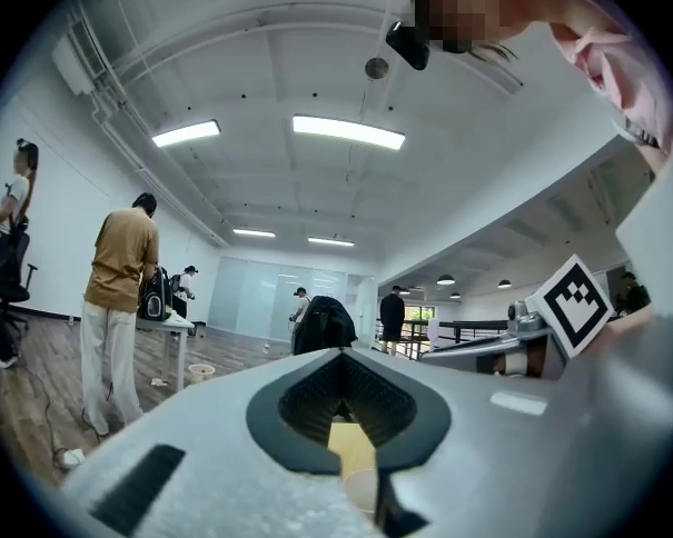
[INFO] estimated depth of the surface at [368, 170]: 3.00 metres
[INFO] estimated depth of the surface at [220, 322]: 4.14 metres
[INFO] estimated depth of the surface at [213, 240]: 4.46 metres
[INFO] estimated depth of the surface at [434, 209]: 2.68 metres
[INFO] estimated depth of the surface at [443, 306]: 4.65 metres
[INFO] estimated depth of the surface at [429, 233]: 2.77 metres
